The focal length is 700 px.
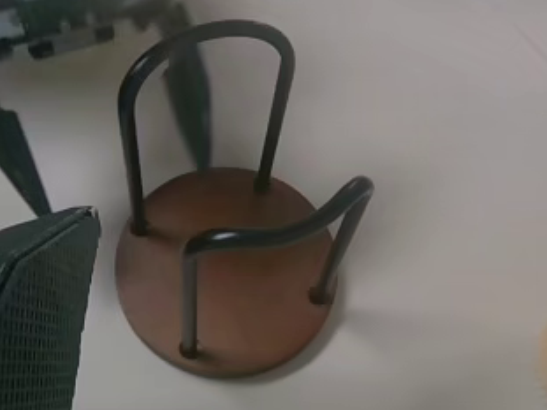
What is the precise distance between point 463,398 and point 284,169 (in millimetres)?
137

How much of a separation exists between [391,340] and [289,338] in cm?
4.8

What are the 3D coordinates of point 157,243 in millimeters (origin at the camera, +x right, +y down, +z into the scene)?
(-54, 18, 327)

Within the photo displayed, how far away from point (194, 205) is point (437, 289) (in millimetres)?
123

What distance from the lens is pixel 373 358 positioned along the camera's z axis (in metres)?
0.317

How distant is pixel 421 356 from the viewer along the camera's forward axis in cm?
32.0

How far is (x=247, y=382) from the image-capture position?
1.004 ft

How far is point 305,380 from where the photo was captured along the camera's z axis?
0.309m

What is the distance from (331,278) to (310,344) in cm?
3.2

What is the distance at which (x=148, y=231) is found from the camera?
330mm

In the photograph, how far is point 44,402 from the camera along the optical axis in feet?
0.264

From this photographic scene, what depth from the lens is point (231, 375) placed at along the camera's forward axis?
11.98 inches

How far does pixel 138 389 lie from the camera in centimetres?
30.0

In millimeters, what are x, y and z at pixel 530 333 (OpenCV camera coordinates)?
(121, 60, 330)

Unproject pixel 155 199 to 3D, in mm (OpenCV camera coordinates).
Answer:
(-57, -3, 337)

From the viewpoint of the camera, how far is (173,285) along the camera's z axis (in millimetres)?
319
